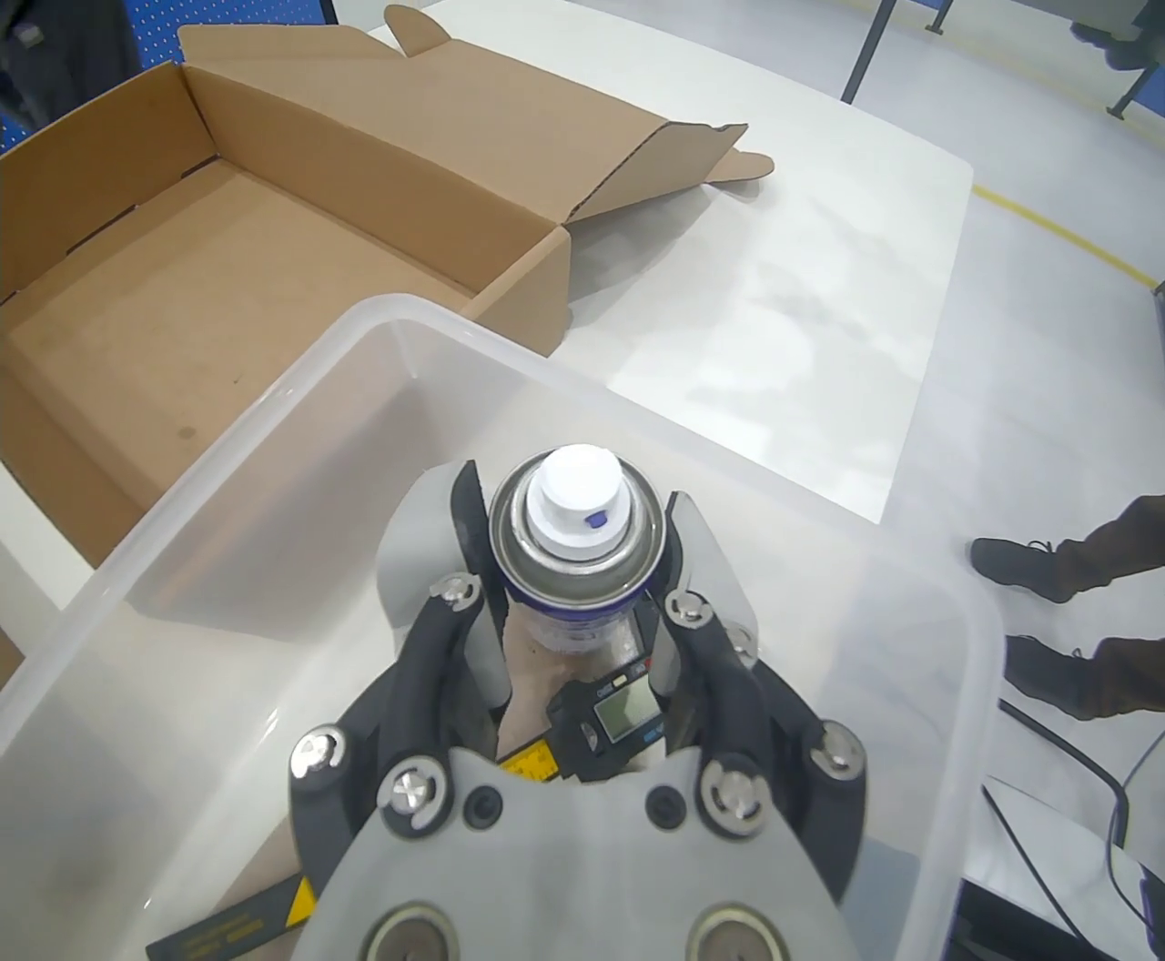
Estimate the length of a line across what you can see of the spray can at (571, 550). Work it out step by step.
Real span ≈ 4.2 cm
Opposite edges: (507, 582), (662, 505)
Apparent span = √((662 - 507)² + (582 - 505)²) = 173 px
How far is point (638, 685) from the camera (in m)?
0.17
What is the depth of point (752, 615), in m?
0.10
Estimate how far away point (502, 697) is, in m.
0.10
